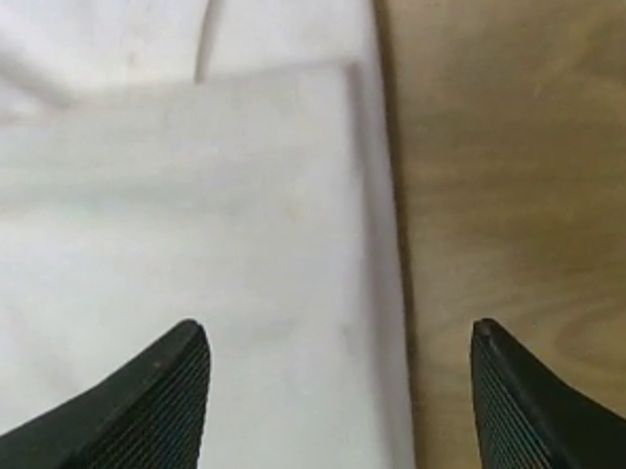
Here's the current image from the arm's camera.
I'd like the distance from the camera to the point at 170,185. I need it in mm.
235 mm.
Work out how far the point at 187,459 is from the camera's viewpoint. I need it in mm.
133 mm.
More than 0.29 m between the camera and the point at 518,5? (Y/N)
N.
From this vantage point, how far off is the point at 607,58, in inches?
7.3 in.
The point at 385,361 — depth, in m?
0.225 m.
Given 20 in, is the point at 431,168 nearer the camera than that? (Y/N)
Y.
